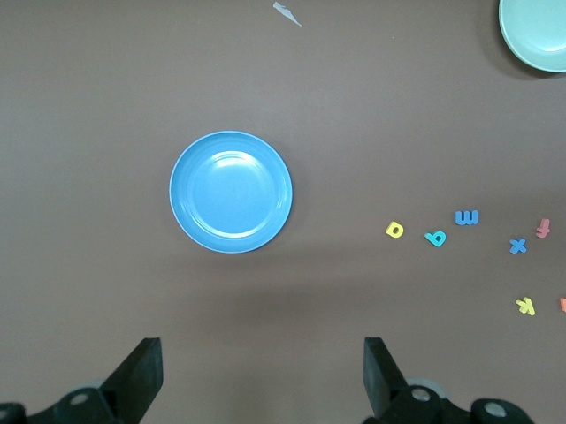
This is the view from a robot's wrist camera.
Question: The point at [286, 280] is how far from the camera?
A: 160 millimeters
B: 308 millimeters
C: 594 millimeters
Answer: C

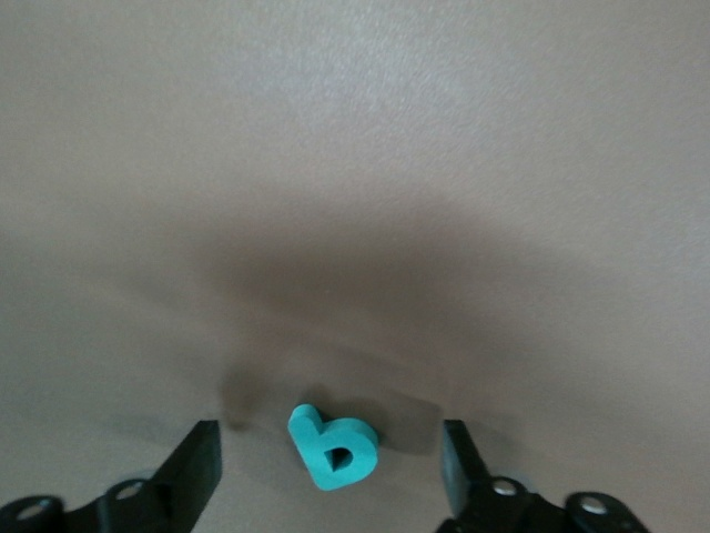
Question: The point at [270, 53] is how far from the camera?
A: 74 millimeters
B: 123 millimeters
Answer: B

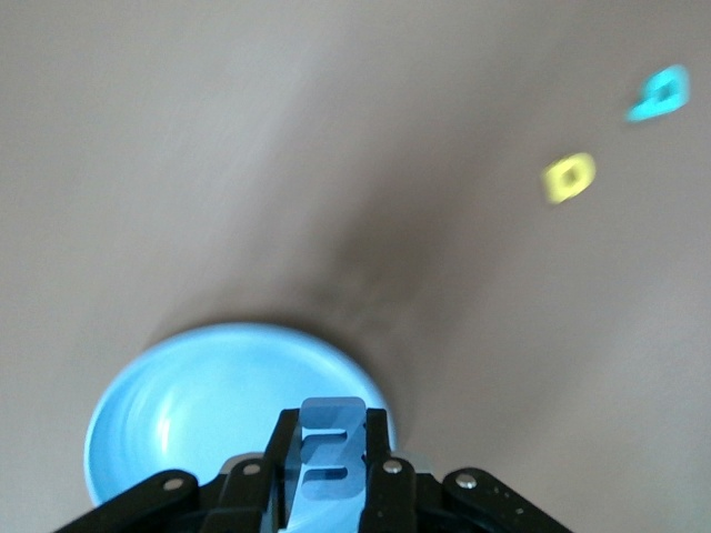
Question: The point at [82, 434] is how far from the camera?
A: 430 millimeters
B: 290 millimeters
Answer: B

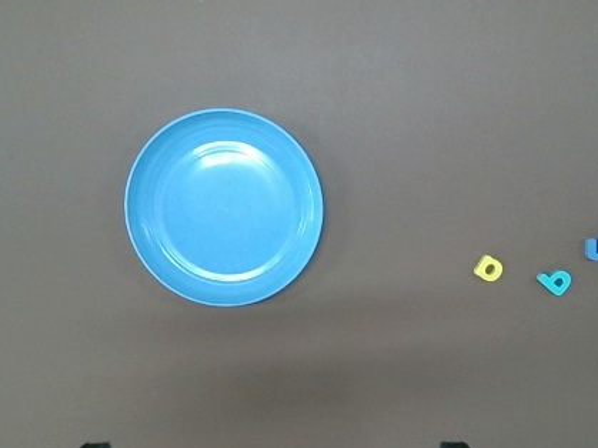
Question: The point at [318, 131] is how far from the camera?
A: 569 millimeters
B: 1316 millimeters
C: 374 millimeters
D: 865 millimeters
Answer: A

